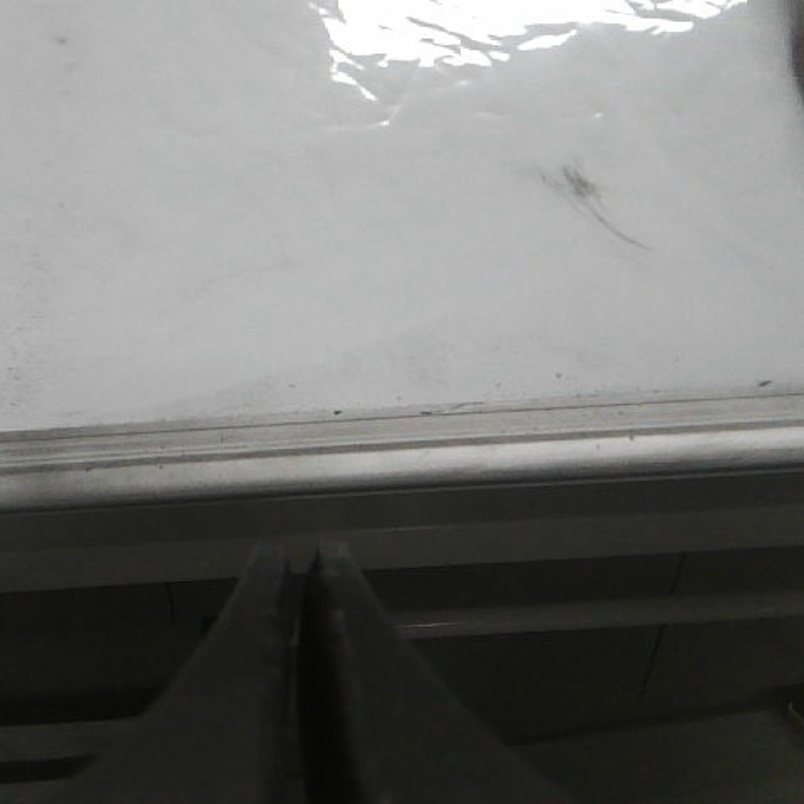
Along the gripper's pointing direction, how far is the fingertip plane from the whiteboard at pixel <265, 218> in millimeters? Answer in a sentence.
Projected onto the approach axis, the distance from the fingertips to the whiteboard at pixel <265, 218> comes to 116 mm.
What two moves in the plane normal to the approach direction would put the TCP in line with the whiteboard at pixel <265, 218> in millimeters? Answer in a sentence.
The horizontal and vertical correction to target the whiteboard at pixel <265, 218> is 7 mm left and 33 mm up.
